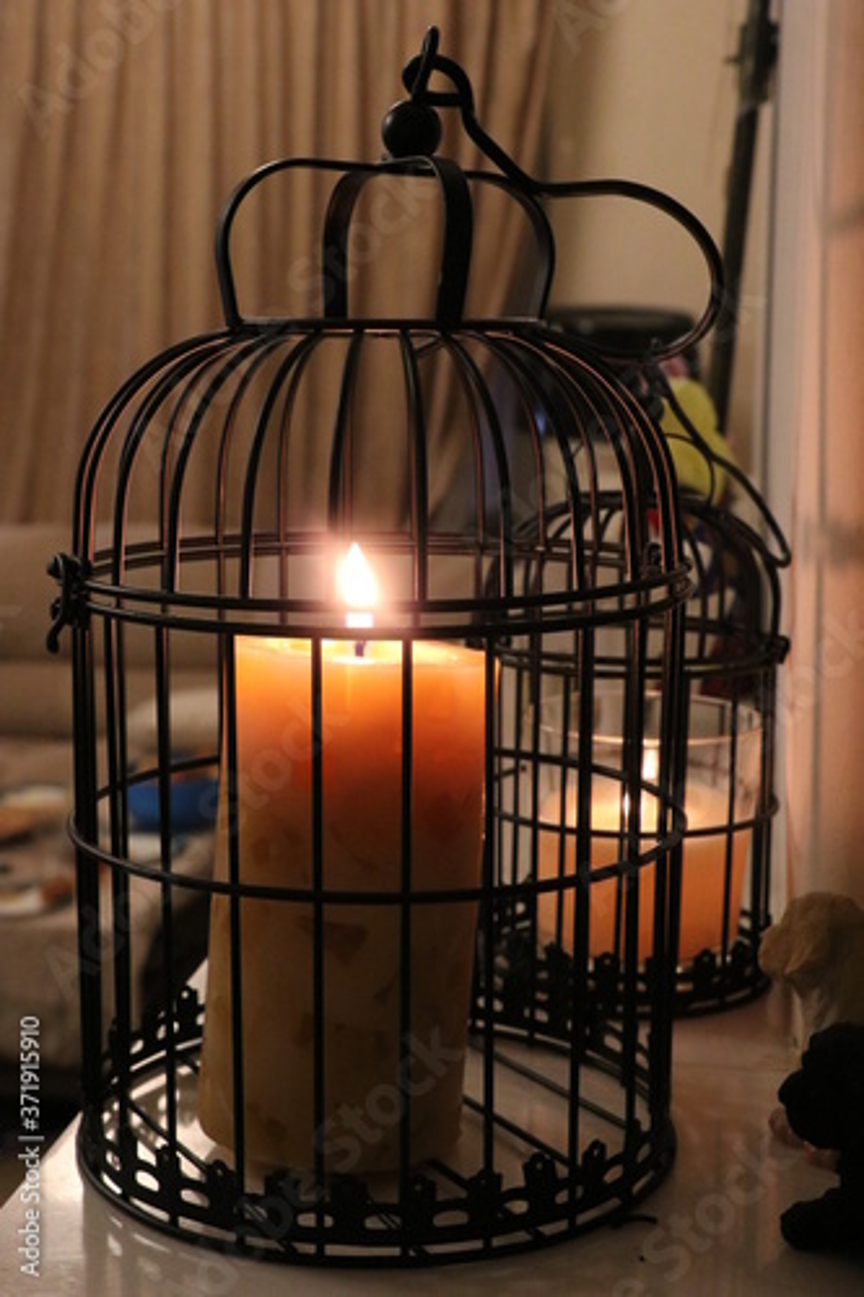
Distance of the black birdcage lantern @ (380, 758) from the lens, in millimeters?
It's roughly 644 mm from the lens.
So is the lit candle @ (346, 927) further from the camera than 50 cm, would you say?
Yep.
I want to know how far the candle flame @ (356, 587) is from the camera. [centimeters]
Approximately 66.7 cm.
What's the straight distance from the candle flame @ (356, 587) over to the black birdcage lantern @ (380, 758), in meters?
~0.051 m
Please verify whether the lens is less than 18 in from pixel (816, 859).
Nope.
